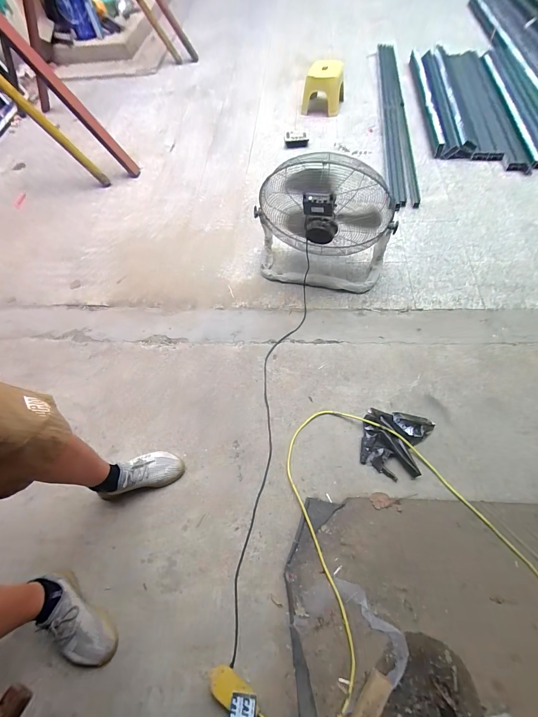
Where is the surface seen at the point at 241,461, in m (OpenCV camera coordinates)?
(-0.095, 0.359, 1.097)

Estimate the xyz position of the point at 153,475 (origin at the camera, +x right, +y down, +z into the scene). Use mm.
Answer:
(-376, 382, 1025)

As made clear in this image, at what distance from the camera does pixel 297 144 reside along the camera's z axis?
2.094 metres

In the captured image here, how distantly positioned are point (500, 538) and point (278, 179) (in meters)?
1.424

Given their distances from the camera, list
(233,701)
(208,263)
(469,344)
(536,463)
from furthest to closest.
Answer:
(208,263), (469,344), (536,463), (233,701)

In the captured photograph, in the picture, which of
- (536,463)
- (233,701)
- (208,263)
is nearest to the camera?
(233,701)

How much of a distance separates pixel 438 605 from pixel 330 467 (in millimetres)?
453

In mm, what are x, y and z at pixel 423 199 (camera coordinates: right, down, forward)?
(881, -906, 1794)

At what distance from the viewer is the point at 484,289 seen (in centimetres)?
149.4

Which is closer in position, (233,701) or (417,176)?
(233,701)

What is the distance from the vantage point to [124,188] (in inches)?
85.50

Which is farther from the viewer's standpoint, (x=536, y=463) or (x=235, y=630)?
(x=536, y=463)

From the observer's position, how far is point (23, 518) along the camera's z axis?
3.447 ft

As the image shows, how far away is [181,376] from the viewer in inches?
50.26

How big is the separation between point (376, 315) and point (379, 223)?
0.391 meters

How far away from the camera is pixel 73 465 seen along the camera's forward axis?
2.374 feet

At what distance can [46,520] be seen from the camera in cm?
104.6

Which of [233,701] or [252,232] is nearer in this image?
[233,701]

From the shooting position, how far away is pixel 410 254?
1.632 metres

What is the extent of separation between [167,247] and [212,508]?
1.384m

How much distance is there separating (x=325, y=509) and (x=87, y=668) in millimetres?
767

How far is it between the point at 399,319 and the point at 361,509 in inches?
32.58

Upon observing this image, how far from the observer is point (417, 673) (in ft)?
2.645
